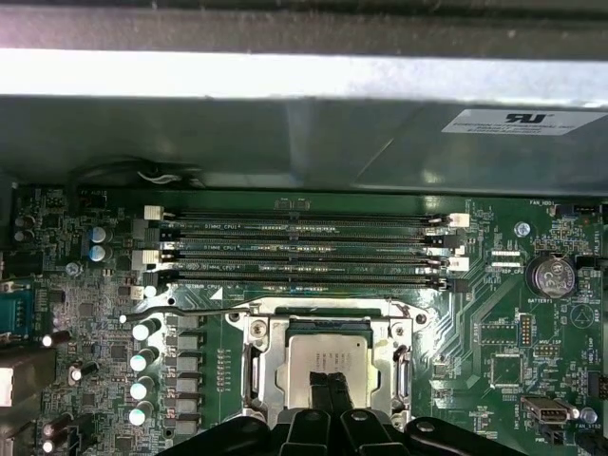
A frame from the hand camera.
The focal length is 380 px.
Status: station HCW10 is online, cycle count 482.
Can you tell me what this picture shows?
It shows a green motherboard inside a metal case, with memory slots, a processor in its socket, a round battery on the right, and a black gripper at the bottom.
Roughly how much farther back than the surface at (109, 47) is the surface at (351, 193)?
About 5.9 inches.
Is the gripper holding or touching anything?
The gripper's closed tips are over the processor, but it isn't clear whether they are touching it or holding anything.
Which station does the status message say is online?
The station that is online is HCW10.
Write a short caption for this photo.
A black gripper reaches over the processor socket of a green computer motherboard.
